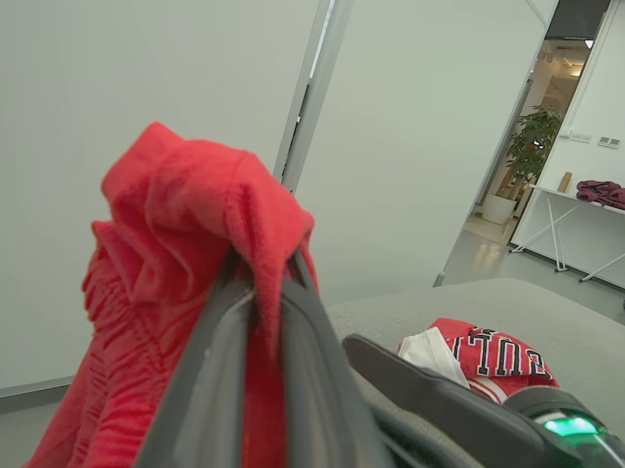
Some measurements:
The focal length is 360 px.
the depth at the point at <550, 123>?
Approximately 4158 millimeters.
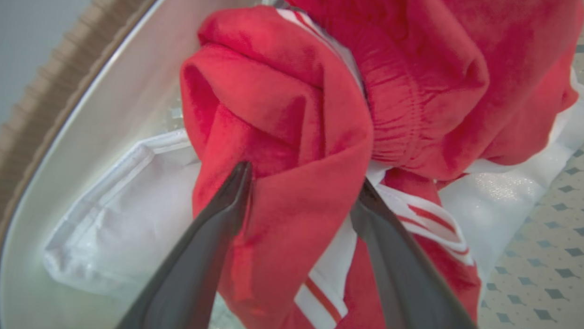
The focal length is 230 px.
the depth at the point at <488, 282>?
Approximately 158 millimeters.
